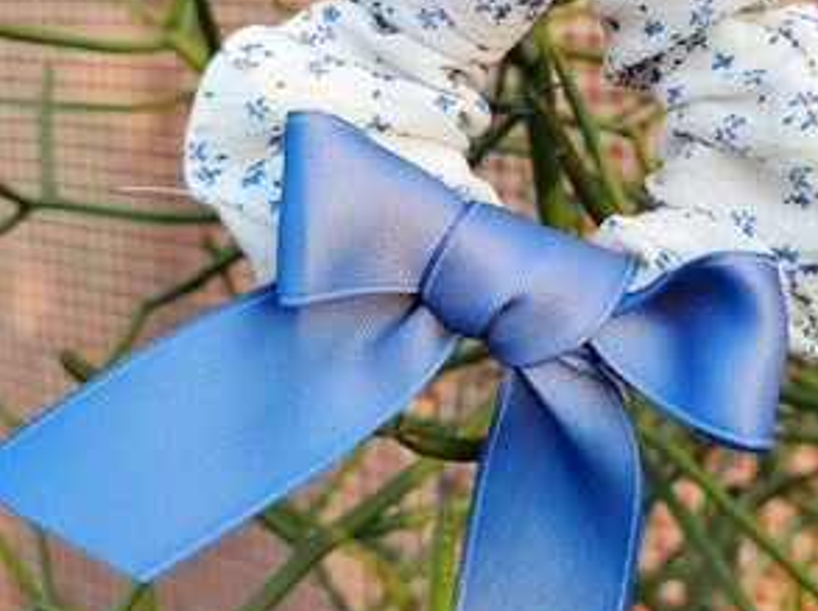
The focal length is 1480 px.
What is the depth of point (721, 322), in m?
0.233
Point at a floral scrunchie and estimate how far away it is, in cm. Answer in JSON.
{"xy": [660, 34], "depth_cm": 25.2}
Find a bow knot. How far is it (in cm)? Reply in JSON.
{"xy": [520, 285], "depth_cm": 22.4}
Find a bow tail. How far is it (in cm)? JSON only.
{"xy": [543, 590], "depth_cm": 23.5}
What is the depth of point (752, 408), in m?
0.231
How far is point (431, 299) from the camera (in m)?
0.228
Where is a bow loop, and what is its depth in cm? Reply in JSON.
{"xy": [707, 344], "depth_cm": 23.4}
